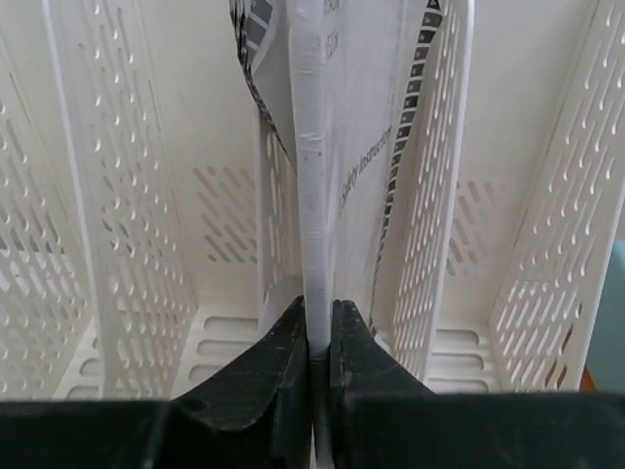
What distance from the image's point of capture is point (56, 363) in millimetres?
362

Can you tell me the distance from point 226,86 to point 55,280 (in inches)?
7.17

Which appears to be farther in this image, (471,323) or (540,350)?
(471,323)

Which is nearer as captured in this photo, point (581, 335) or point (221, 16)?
point (581, 335)

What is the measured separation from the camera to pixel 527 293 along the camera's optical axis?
319mm

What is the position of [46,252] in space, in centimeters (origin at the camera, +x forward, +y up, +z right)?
(34.4, -1.2, -17.4)

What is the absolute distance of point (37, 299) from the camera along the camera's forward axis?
1.103ft

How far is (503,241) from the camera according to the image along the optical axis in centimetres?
34.5

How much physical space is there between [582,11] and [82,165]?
0.806 ft

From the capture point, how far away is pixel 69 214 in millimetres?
363

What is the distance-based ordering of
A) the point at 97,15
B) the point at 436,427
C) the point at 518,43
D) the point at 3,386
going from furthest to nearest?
the point at 3,386
the point at 518,43
the point at 97,15
the point at 436,427

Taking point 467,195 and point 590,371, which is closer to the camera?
point 590,371

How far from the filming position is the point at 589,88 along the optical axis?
0.248 meters

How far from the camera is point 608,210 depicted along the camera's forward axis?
21.4cm

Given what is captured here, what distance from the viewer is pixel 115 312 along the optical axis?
25.9 cm

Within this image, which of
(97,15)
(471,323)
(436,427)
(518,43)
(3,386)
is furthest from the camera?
(471,323)

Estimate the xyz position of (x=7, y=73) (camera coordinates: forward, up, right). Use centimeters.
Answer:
(29.6, 8.9, -17.0)

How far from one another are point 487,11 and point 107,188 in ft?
0.669

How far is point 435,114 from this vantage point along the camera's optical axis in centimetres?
25.3

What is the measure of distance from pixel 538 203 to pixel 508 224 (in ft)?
0.105

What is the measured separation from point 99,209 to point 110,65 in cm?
6.8

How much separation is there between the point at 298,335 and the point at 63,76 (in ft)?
0.515

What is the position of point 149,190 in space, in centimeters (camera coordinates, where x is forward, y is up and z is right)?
(29.9, 2.5, -9.3)
